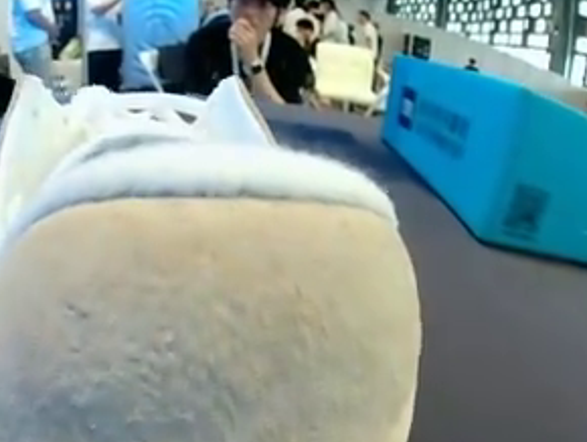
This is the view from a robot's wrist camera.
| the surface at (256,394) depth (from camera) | 5 centimeters |
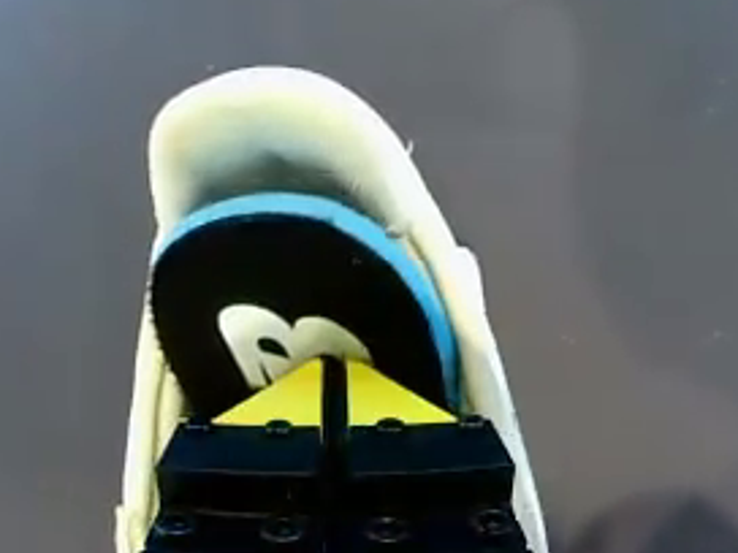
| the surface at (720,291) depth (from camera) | 19 centimeters |
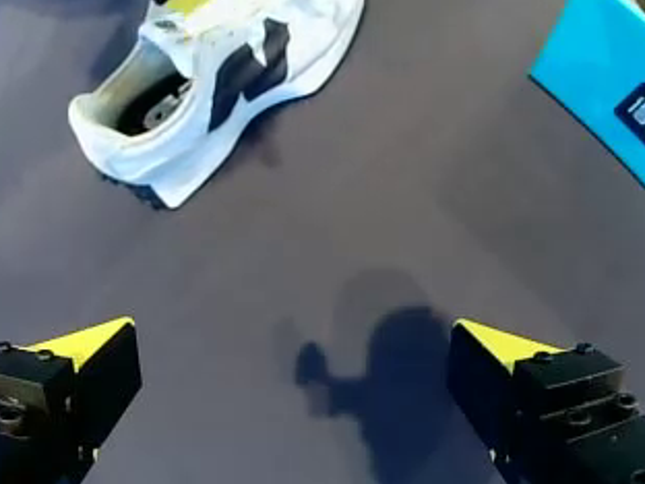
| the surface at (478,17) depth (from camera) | 35 centimeters |
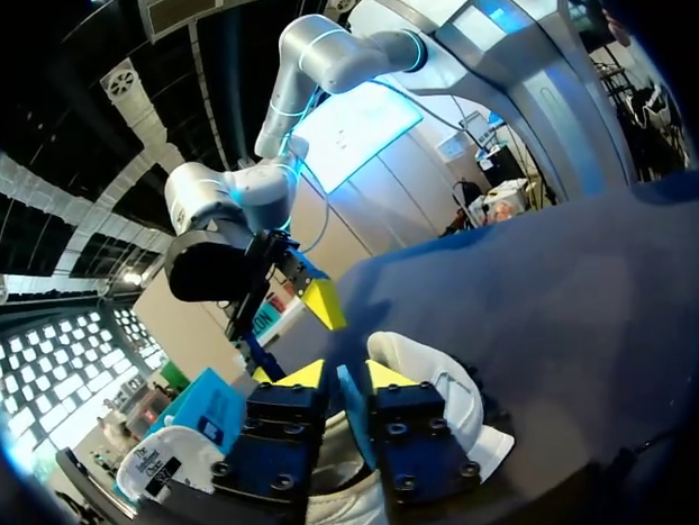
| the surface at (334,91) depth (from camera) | 35 centimeters |
